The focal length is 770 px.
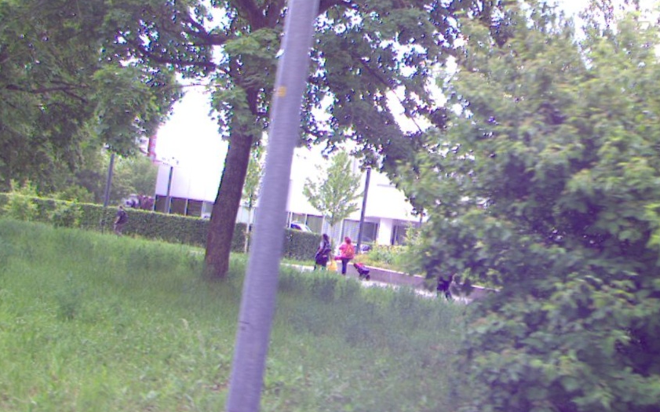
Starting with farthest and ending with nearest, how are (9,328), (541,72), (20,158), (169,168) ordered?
(169,168), (20,158), (9,328), (541,72)

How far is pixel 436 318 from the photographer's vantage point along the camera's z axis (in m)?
12.8

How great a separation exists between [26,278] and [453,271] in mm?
7359

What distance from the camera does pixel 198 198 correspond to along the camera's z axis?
72.1 metres

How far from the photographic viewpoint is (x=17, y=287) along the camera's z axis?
1014 cm

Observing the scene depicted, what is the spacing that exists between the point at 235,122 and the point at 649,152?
218 inches

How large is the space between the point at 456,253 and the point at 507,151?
91cm

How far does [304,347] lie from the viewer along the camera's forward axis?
852 centimetres

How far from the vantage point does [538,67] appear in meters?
6.08

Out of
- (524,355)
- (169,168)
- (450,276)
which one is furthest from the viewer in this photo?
(169,168)

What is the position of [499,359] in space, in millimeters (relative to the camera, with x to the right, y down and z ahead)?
(1108, 967, 4924)

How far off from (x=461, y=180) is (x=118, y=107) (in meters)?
5.61

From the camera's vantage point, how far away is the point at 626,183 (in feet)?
17.8

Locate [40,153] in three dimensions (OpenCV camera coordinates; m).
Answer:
(-9.30, -1.63, 27.38)

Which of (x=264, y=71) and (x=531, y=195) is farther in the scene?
(x=264, y=71)

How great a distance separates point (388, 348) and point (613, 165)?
206 inches

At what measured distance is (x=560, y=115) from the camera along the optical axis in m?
5.79

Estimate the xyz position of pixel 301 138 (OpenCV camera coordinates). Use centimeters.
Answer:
(-12, -31, 376)

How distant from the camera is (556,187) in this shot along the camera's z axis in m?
5.24

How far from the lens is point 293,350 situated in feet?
27.5

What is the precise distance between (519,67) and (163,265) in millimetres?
9854

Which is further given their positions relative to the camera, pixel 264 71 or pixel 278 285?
pixel 264 71

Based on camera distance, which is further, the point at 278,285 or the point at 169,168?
the point at 169,168
